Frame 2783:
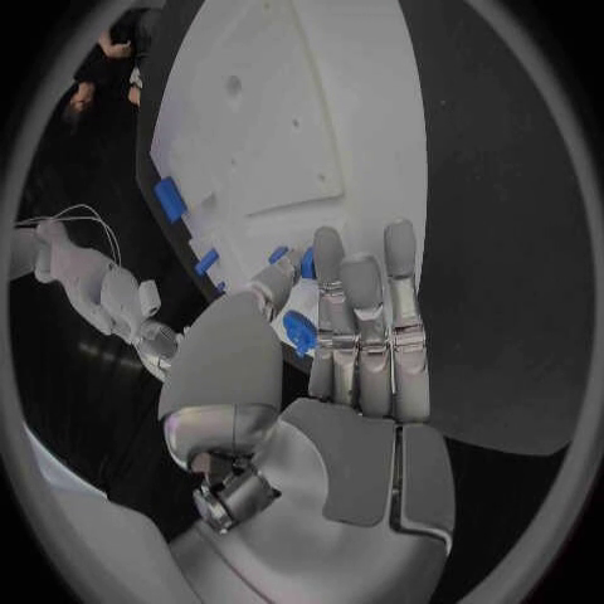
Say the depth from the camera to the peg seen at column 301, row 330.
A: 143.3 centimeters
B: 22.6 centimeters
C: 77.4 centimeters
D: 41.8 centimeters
B: 22.6 centimeters
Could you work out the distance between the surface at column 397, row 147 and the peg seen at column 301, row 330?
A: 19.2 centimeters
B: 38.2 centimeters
A: 19.2 centimeters
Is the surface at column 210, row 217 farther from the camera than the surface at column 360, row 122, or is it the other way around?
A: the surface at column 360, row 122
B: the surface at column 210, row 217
B: the surface at column 210, row 217
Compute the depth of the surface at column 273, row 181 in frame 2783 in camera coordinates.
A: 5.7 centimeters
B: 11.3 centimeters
B: 11.3 centimeters
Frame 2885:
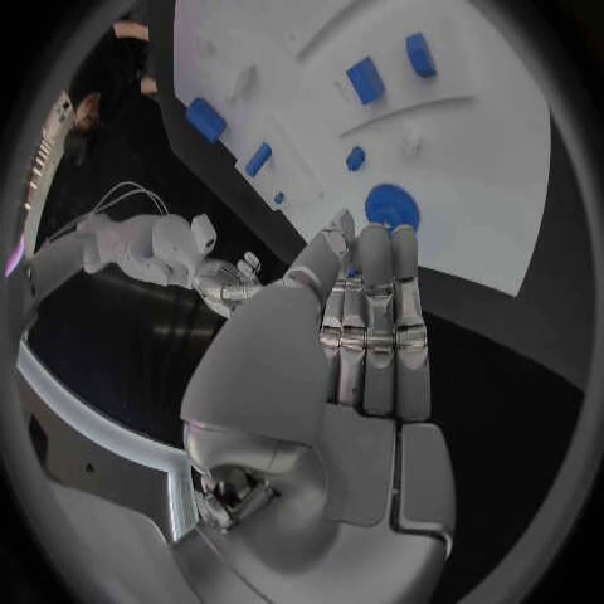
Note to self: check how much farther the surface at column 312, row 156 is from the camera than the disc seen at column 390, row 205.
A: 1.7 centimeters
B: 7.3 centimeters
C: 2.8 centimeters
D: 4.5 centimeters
C: 2.8 centimeters
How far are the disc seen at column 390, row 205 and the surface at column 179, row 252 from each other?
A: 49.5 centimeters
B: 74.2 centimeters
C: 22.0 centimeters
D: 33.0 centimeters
D: 33.0 centimeters
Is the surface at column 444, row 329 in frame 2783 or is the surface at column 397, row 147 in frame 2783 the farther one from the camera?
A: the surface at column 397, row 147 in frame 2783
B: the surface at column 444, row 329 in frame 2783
B: the surface at column 444, row 329 in frame 2783
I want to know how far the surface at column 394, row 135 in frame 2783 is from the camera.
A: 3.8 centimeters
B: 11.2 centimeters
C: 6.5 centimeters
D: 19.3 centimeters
C: 6.5 centimeters
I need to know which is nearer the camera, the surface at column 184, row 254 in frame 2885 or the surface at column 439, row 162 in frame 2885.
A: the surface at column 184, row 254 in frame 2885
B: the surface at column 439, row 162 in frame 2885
B: the surface at column 439, row 162 in frame 2885
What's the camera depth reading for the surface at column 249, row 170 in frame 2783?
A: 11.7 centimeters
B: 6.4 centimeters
A: 11.7 centimeters
